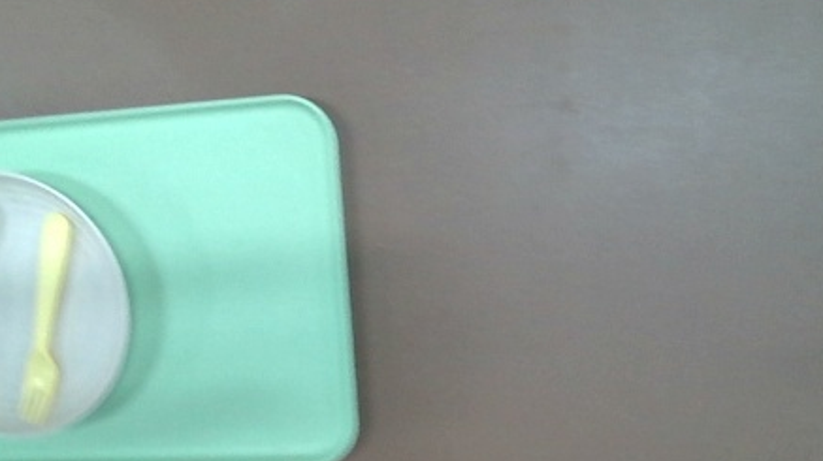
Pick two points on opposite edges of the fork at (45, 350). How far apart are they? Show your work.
True size ≈ 16.1 cm
Edges: (36, 424), (62, 215)
Size in pixels = √((62 - 36)² + (424 - 215)²) = 211 px
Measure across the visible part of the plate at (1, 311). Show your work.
True size ≈ 19.7 cm
Edges: (1, 174), (1, 433)
Size in pixels = 433 - 174 = 259 px
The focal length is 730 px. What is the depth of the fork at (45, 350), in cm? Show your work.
Depth = focal length · true size / size in pixels = 730 · 16.1 / 211 = 55.7 cm
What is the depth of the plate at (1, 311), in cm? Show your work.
Depth = focal length · true size / size in pixels = 730 · 19.7 / 259 = 55.5 cm
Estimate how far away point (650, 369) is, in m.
0.506
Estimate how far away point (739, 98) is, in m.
0.465
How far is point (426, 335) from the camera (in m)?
0.521
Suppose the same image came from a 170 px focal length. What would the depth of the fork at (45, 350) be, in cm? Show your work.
Depth = focal length · true size / size in pixels = 170 · 16.1 / 211 = 13.0 cm
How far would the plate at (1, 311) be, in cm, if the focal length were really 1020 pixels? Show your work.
Depth = focal length · true size / size in pixels = 1020 · 19.7 / 259 = 77.6 cm
